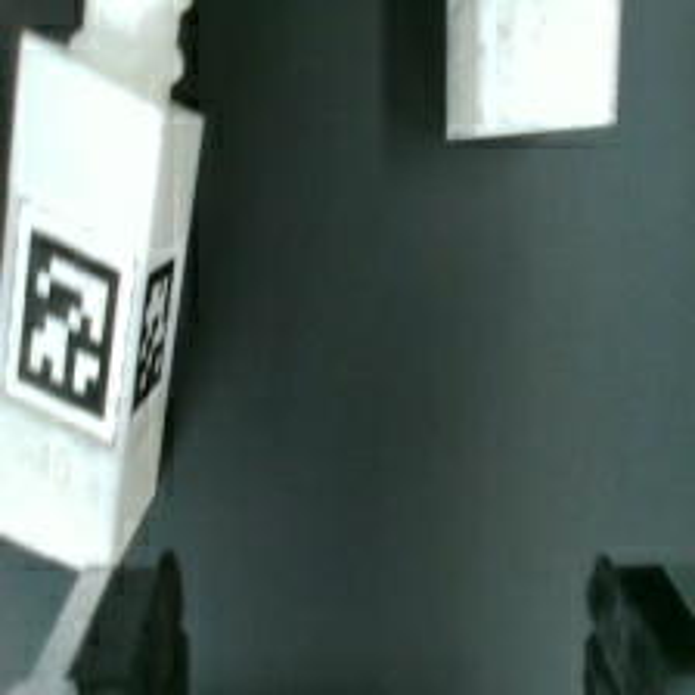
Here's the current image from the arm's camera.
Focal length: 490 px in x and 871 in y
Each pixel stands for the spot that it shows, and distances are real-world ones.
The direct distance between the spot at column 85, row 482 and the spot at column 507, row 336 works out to 4.5 inches.
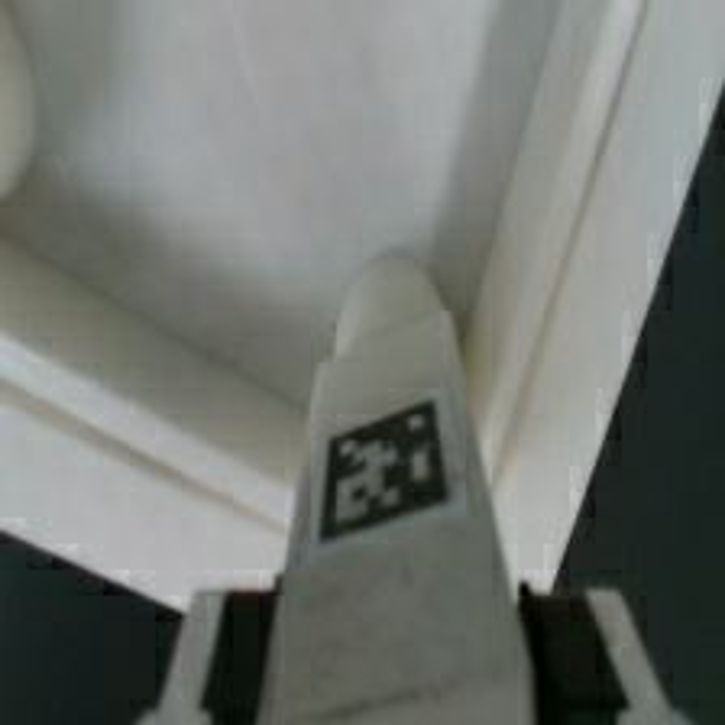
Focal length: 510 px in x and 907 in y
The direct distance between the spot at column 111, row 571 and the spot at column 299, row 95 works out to 3.2 inches.
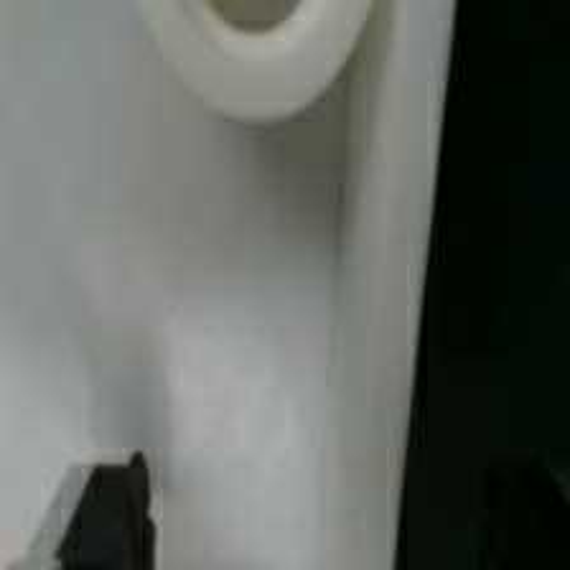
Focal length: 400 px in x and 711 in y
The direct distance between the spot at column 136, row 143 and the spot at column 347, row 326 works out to 2.0 inches.
